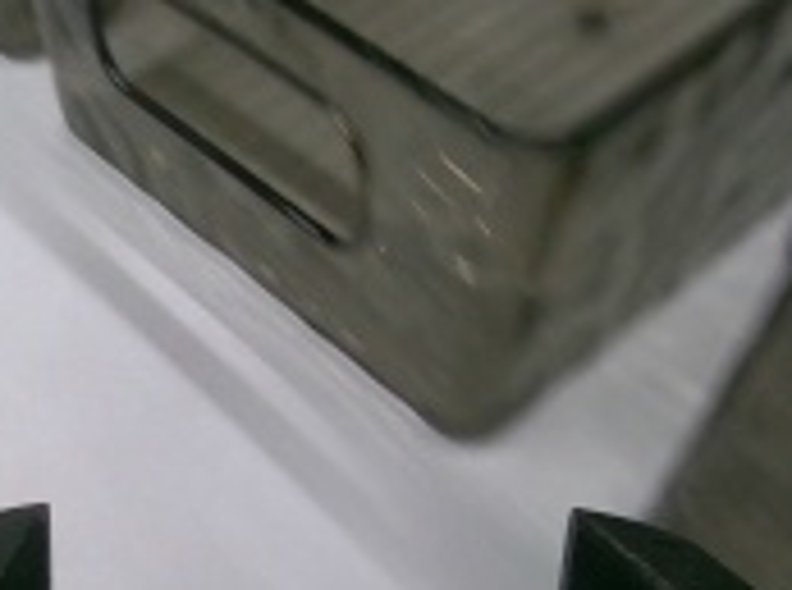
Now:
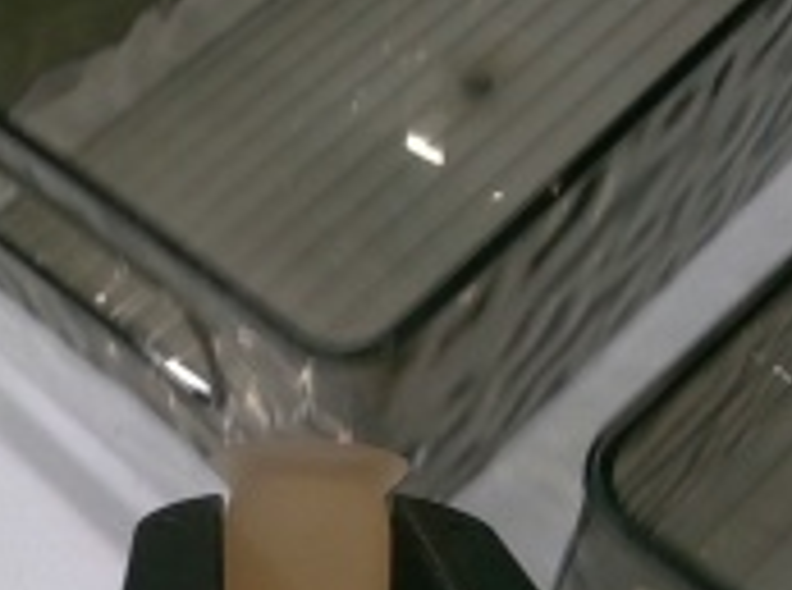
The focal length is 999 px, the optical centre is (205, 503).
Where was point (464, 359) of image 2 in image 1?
[619, 203]
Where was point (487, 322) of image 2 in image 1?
[648, 167]
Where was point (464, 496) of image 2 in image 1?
[570, 385]
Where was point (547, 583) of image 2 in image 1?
[651, 470]
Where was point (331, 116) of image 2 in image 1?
[447, 36]
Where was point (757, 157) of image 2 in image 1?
out of view
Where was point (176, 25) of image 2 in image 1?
out of view
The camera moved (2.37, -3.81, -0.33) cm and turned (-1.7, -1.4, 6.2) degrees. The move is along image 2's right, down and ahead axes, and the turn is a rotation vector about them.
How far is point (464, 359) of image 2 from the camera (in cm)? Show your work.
Match in image 1: (619, 203)
Lens distortion: small
Without the rotation = (619, 203) rotated by (1.7, 1.4, -6.2) degrees = (615, 122)
Shift in y = 122 - 359 = -237 px
Pixels from centre = 122 - 503 = -381 px
Depth = (focal length × move down - pixels from centre × move ahead) / shift = (999 × (-3.81) - (-381) × (-0.33)) / (-237) = (-3806.19 - 125.73) / (-237) = -3931.92 / (-237) = 16.6 cm
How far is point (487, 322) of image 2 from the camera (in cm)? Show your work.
Match in image 1: (648, 167)
Lens distortion: small
Without the rotation = (648, 167) rotated by (1.7, 1.4, -6.2) degrees = (641, 81)
Shift in y = 81 - 322 = -241 px
Pixels from centre = 81 - 503 = -422 px
Depth = (focal length × move down - pixels from centre × move ahead) / shift = (999 × (-3.81) - (-422) × (-0.33)) / (-241) = (-3806.19 - 139.26) / (-241) = -3945.45 / (-241) = 16.4 cm
